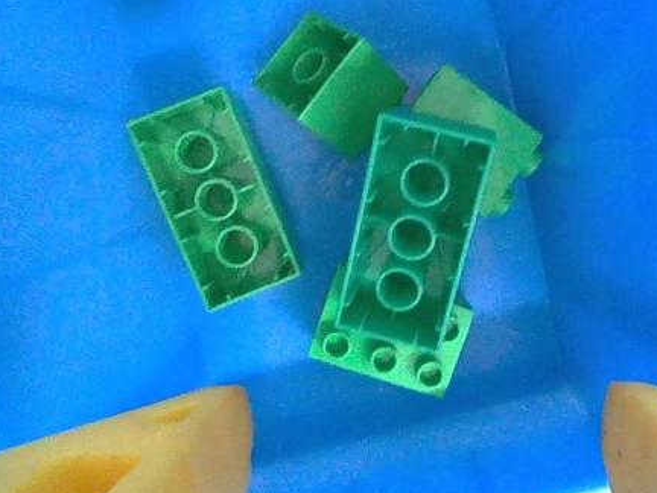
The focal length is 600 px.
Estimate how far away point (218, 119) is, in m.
0.188
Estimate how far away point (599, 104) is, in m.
0.148
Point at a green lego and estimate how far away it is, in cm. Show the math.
Location: (201, 162)
Endpoints: (177, 104), (255, 292)
Size in pixels = sqrt((255 - 177)^2 + (292 - 104)^2) = 204 px
True size: about 6.3 cm
Distance = focal length * true size / size in pixels = 600 * 6.3 / 204 = 18.5 cm
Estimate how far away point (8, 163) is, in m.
0.117
